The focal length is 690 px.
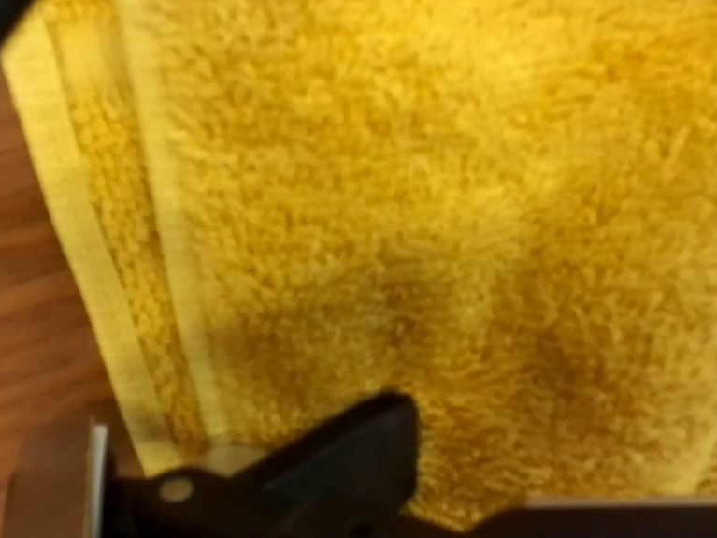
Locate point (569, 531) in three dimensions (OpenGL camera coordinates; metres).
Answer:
(0.027, -0.033, -0.084)

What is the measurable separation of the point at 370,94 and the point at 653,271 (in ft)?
0.223

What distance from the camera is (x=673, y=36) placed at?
0.421 ft

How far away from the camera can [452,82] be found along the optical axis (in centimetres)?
12.7

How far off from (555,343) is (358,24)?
0.077 m

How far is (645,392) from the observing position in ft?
0.476

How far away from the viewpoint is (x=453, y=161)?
133 millimetres

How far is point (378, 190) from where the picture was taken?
135 millimetres

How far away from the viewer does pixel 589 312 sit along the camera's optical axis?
0.141m

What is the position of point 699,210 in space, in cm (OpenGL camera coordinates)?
(6.9, 1.2, -13.3)

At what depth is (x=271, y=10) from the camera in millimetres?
122

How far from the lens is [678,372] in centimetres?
14.3

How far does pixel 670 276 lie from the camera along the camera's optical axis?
13.7 centimetres

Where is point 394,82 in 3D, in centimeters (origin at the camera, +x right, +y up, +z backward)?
(0.7, 3.4, -12.7)
